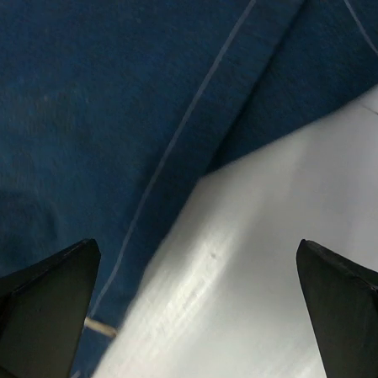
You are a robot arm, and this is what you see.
the navy cloth at x=81, y=109 lateral offset - Left by 67 mm
fingertip plane to the navy cloth at x=81, y=109 - 83 mm
